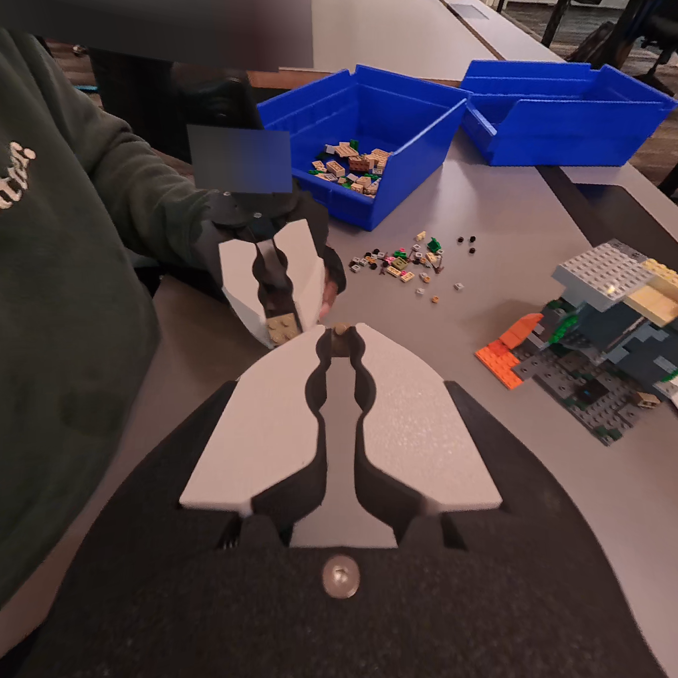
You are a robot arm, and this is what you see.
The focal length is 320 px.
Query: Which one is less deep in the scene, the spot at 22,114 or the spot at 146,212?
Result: Measured from the camera, the closer of the spot at 22,114 and the spot at 146,212 is the spot at 22,114.
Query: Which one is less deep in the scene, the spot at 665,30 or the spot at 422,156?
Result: Measured from the camera, the closer of the spot at 665,30 and the spot at 422,156 is the spot at 422,156.
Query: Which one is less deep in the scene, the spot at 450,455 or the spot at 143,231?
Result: Measured from the camera, the closer of the spot at 450,455 and the spot at 143,231 is the spot at 450,455.
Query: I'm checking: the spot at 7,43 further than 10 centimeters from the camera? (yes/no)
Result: Yes
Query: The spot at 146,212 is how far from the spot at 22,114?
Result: distance from the spot at 22,114 to the spot at 146,212 is roughly 12.2 centimeters
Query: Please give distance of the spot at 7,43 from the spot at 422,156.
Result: As the crow flies, the spot at 7,43 to the spot at 422,156 is 41.7 centimeters.
